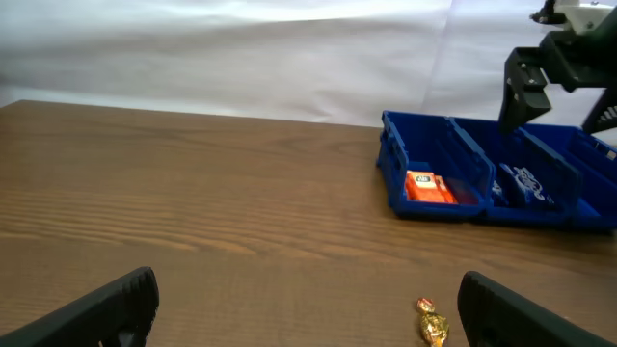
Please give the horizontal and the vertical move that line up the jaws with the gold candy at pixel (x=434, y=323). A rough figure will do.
10 centimeters right / 15 centimeters down.
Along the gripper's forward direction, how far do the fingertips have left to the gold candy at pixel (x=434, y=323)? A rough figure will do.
11 centimeters.
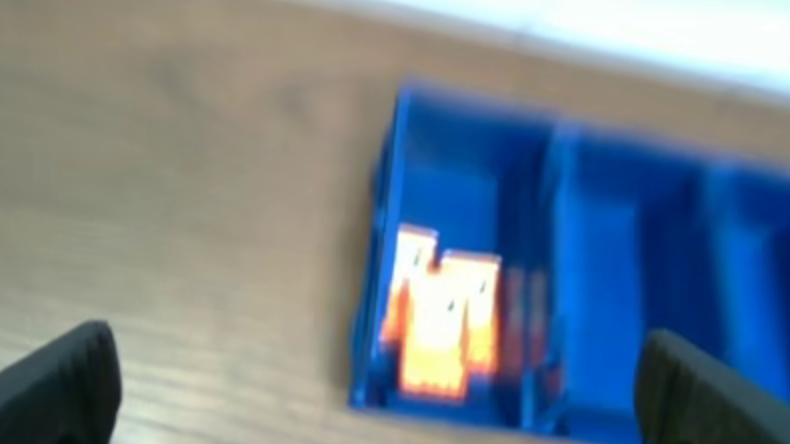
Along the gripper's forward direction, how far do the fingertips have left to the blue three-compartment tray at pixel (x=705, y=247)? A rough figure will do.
24 centimeters.
